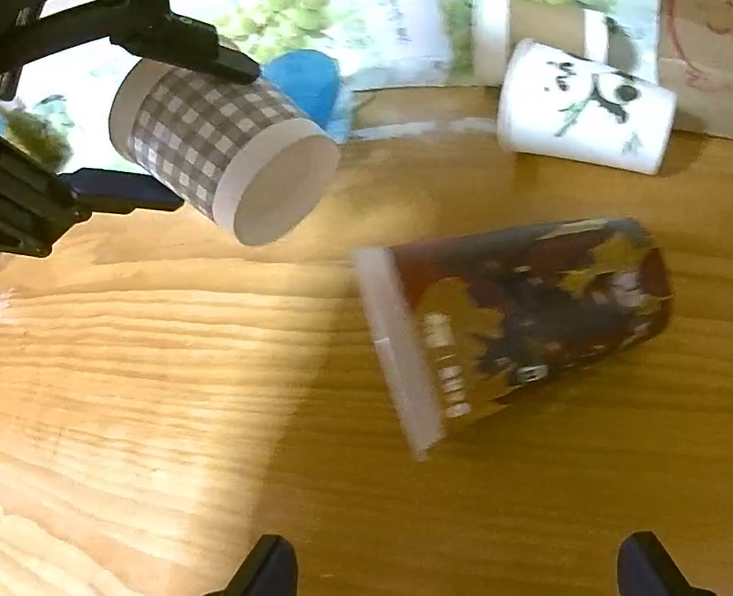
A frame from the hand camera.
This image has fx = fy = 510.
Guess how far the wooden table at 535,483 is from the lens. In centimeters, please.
19.2 centimetres
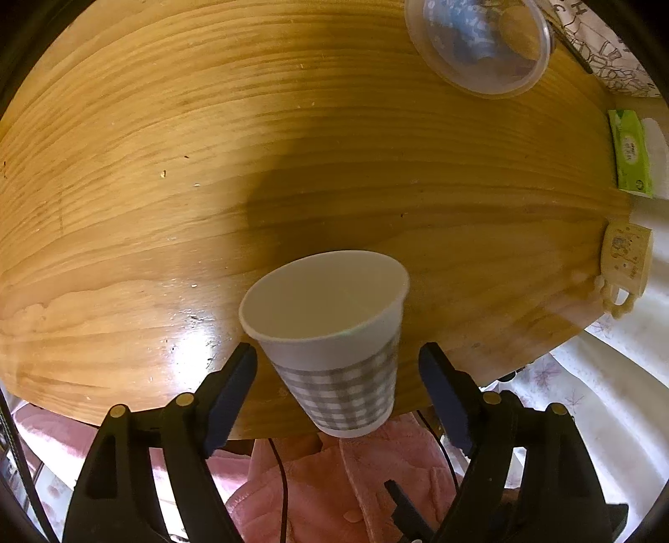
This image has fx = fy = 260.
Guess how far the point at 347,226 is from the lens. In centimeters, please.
14.0 centimetres
